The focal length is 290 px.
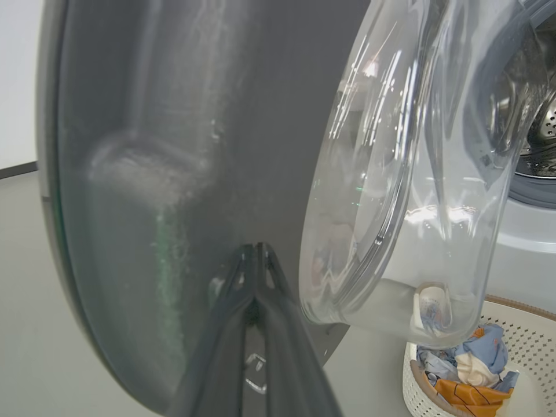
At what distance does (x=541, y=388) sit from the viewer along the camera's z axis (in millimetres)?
514

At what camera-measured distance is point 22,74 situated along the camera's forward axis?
1.003 m

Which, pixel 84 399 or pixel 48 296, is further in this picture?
pixel 48 296

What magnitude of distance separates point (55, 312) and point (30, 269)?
211 millimetres

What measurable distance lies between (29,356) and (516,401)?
94.9 centimetres

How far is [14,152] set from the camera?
114.3 cm

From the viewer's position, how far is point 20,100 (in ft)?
3.438

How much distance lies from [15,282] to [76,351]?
13.31 inches

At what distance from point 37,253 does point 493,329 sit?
3.671 ft

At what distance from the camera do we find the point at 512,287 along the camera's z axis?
1.831 ft

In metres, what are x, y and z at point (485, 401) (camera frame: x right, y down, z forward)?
(0.302, 0.281, 0.430)

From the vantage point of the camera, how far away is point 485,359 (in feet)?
1.474

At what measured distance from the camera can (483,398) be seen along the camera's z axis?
16.95 inches

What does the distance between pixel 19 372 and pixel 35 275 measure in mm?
289

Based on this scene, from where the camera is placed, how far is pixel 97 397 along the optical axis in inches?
20.67

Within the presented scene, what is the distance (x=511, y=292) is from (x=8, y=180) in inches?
68.51

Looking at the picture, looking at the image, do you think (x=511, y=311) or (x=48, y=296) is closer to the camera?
(x=511, y=311)

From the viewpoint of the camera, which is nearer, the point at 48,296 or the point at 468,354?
the point at 468,354

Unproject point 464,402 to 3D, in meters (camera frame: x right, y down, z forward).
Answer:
(0.271, 0.284, 0.432)

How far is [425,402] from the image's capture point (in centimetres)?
43.0

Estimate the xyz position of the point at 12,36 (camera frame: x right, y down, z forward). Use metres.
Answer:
(-0.945, -0.615, 0.923)
